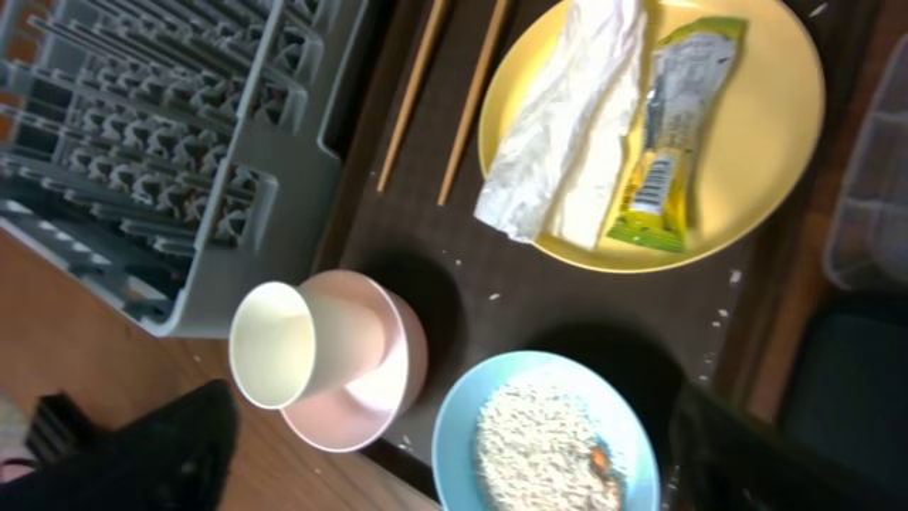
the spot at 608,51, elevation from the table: 1.1 inches
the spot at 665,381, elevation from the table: 0.0 inches
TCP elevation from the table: 8.0 inches
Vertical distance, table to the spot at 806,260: 0.0 inches
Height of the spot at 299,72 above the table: 2.3 inches
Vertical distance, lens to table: 11.5 inches
